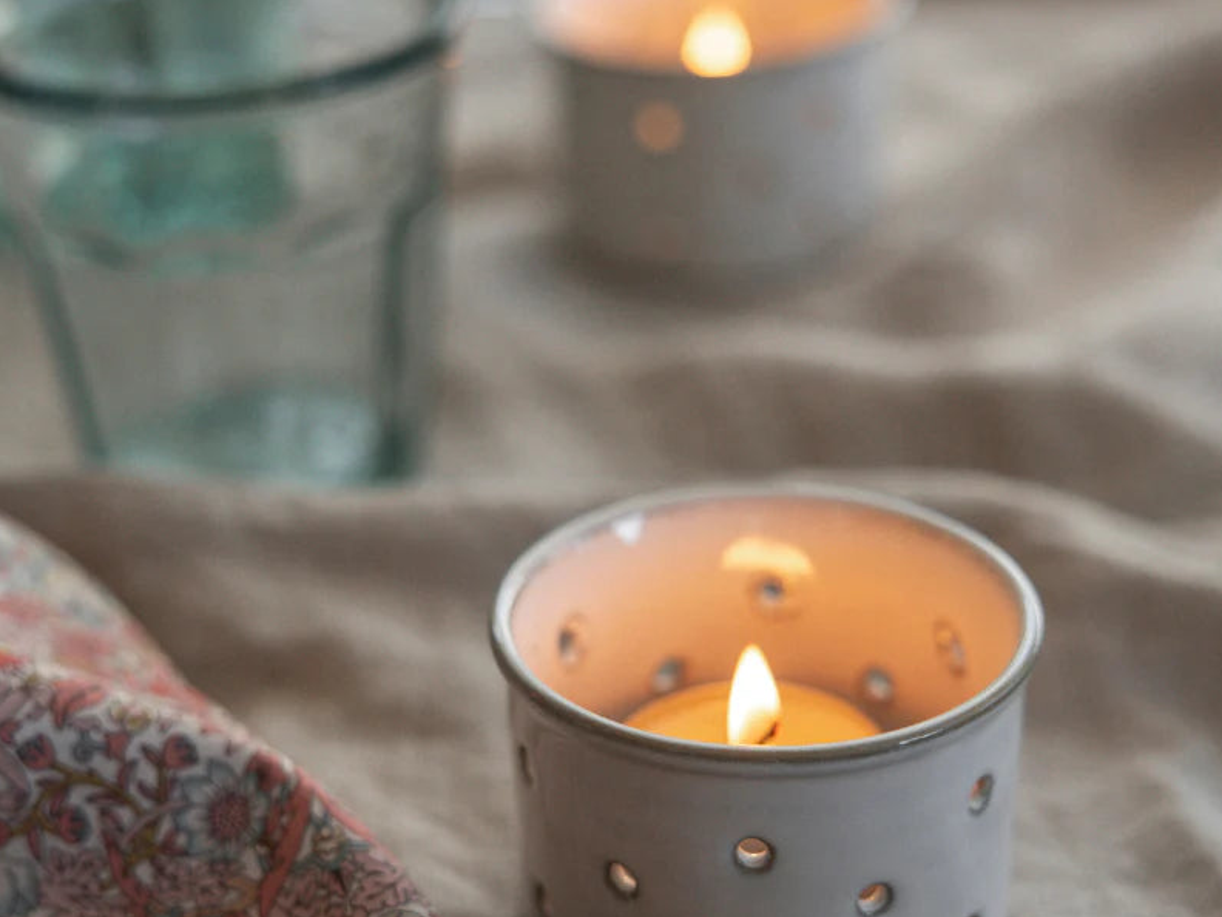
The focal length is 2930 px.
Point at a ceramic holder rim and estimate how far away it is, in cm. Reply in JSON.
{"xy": [769, 754], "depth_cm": 35.5}
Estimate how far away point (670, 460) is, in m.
0.547
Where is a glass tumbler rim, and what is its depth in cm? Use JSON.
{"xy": [239, 94], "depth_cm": 48.2}
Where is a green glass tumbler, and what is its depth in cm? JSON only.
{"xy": [226, 198], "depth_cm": 51.9}
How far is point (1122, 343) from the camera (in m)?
0.535
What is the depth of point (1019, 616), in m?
0.385
